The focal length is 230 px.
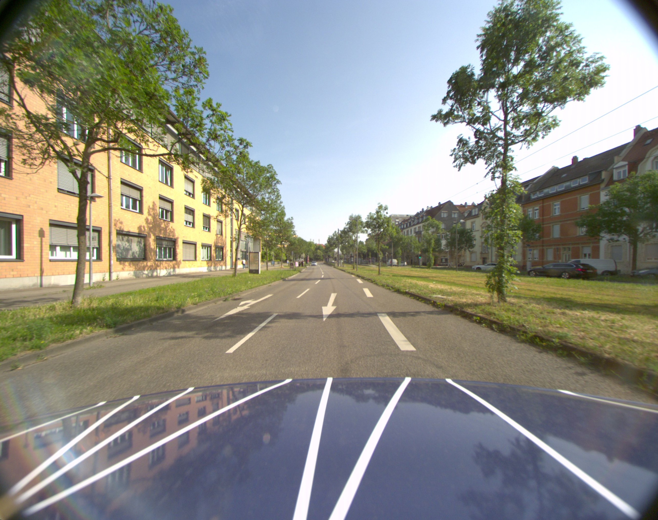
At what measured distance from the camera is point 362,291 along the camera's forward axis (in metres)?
12.0

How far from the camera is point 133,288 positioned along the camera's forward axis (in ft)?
40.2

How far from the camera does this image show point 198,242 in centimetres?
2563

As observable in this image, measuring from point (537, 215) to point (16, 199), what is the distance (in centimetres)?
5662

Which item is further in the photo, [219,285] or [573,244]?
[573,244]

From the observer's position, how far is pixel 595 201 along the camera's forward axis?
3073cm

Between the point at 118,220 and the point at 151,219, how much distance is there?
3.12 meters

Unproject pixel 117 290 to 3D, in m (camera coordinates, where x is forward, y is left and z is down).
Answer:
(11.45, 10.54, 1.39)

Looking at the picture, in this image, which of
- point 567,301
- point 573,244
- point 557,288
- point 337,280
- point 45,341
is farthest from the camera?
point 573,244

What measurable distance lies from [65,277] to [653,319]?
2312cm

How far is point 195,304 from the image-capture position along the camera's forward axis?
325 inches

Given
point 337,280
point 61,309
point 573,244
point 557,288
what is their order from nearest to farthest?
point 61,309 < point 557,288 < point 337,280 < point 573,244

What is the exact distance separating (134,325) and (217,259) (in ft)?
90.6

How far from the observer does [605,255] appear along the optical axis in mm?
29627

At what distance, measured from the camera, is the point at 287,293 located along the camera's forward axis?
40.2 ft

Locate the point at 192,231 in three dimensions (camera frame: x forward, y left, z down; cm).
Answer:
(2429, 1454, -330)

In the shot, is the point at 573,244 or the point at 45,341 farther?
the point at 573,244

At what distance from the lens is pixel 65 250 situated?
41.6 feet

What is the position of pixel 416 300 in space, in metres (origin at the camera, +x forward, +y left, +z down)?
(8.89, -3.31, 1.46)

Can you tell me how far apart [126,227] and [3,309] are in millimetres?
10574

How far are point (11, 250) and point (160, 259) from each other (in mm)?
10037

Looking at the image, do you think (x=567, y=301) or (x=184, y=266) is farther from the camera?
(x=184, y=266)

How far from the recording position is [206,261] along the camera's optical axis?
27401 mm
